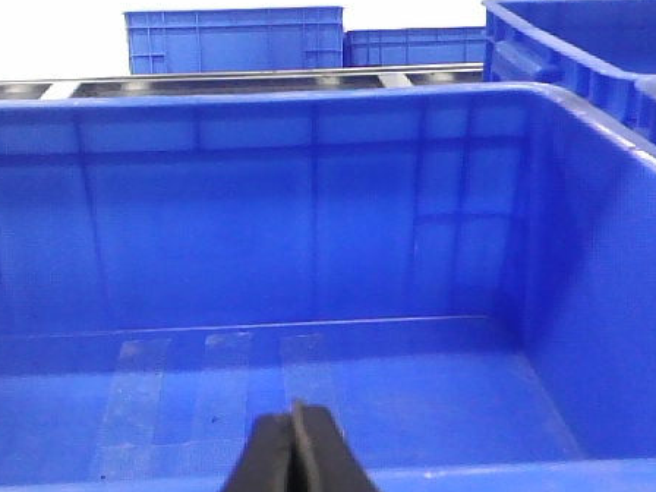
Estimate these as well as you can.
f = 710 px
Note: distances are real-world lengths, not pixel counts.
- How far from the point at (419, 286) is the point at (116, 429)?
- 20.3 centimeters
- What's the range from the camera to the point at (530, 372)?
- 42.2 centimeters
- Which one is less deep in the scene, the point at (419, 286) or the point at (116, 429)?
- The point at (116, 429)
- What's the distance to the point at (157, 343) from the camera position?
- 44.5 centimeters
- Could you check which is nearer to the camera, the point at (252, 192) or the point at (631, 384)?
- The point at (631, 384)
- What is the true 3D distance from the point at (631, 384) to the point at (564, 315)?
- 6.9 centimeters
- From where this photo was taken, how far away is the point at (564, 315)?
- 38.7 centimeters
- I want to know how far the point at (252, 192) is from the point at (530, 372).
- 19.3 centimeters
